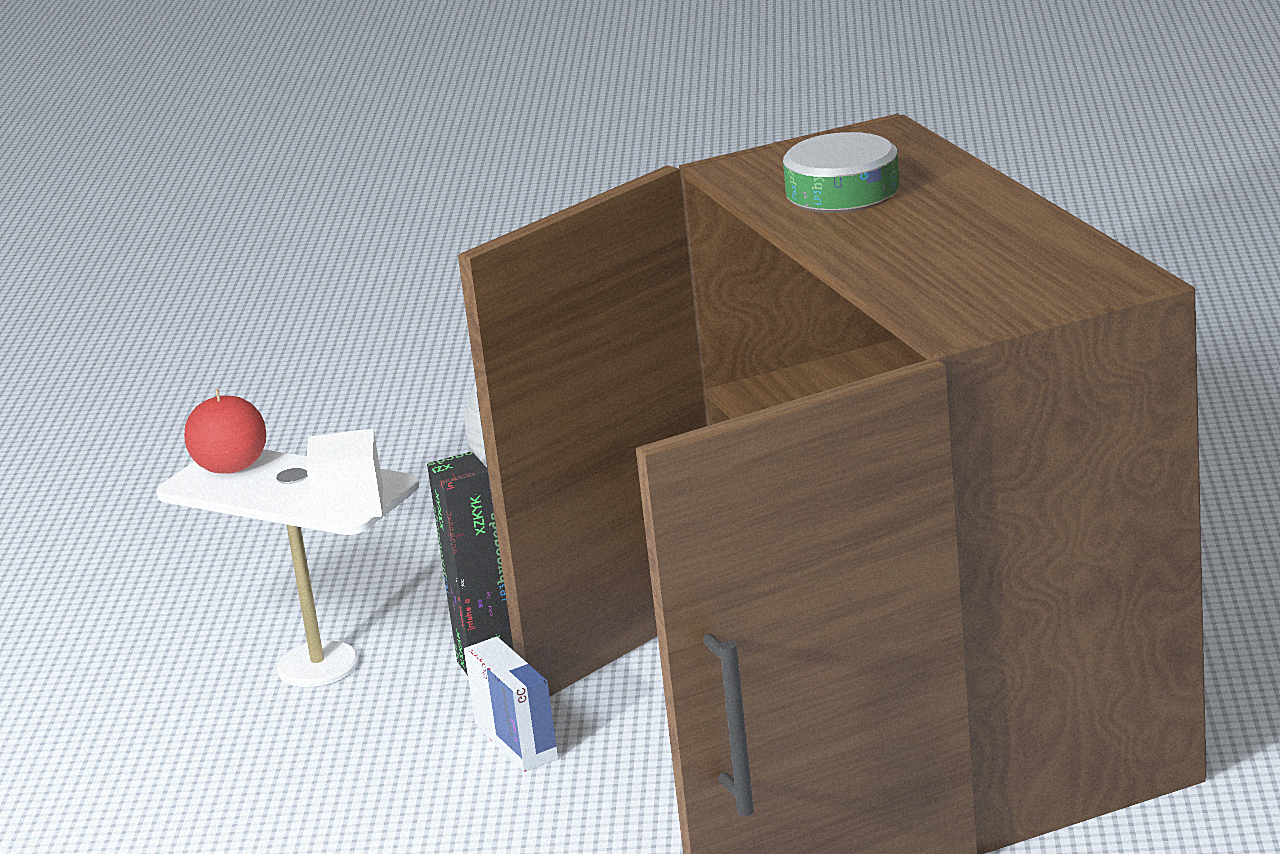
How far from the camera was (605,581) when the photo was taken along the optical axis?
2.274 meters

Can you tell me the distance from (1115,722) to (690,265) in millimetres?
511

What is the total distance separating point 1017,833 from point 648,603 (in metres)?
0.425

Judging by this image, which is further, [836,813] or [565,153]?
[565,153]

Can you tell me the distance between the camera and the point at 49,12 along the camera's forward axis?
13.907ft

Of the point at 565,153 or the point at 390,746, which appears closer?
the point at 390,746

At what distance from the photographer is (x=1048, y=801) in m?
2.011

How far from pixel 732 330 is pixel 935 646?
17.85 inches

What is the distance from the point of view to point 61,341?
3.056 metres

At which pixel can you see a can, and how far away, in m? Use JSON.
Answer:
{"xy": [841, 172], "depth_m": 2.076}

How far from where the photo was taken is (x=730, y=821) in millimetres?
1885

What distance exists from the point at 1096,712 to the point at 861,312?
0.460m

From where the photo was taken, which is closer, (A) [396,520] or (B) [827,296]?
(B) [827,296]

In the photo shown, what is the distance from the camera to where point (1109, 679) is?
6.533 feet

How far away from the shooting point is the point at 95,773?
2234 millimetres

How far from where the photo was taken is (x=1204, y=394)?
264.3 centimetres

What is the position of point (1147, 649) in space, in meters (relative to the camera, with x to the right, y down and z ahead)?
(0.356, 0.156, 1.994)

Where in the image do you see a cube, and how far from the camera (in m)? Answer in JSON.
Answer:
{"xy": [344, 476], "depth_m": 2.189}

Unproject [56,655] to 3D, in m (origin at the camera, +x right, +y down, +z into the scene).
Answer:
(-0.496, 0.194, 2.416)
